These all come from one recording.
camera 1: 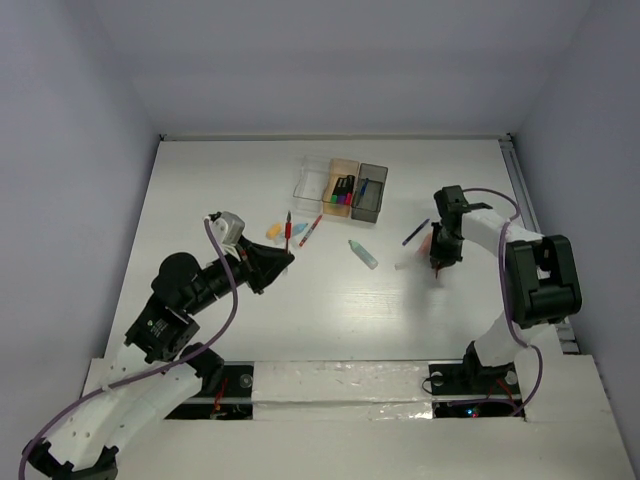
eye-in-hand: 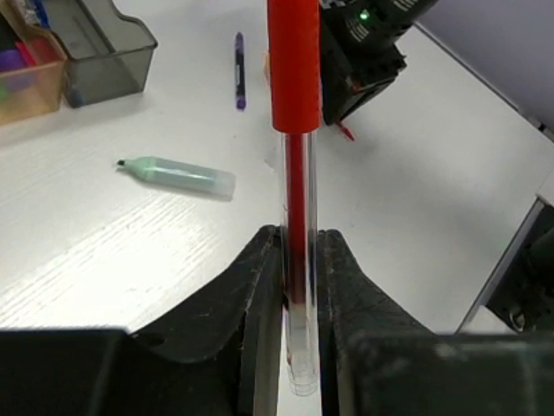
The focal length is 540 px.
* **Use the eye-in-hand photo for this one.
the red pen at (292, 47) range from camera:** 4.1 inches.
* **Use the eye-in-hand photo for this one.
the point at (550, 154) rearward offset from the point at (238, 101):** 5.5 inches.
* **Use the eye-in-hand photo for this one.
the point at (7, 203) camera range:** 17.1 inches.
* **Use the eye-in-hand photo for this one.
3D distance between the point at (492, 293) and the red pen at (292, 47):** 19.7 inches.
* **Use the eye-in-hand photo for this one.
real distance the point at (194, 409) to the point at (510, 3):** 32.0 inches.
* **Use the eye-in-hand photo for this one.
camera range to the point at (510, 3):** 28.6 inches.
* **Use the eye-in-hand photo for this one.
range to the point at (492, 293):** 21.3 inches.
